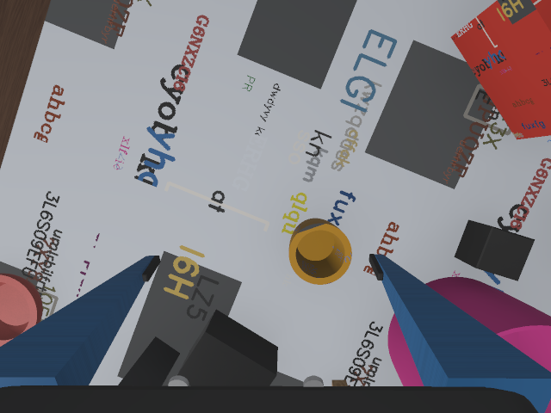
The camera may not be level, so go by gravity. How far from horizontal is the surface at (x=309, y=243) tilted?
0 deg
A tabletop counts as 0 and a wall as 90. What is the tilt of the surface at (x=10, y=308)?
0 deg
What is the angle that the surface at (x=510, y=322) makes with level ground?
90 deg
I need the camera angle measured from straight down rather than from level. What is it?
7 deg
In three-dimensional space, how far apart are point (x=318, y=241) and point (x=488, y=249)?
100mm
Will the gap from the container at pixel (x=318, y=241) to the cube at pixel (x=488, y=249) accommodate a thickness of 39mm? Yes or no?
Yes
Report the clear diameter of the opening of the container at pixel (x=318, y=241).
28mm
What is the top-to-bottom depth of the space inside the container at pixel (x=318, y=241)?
30mm
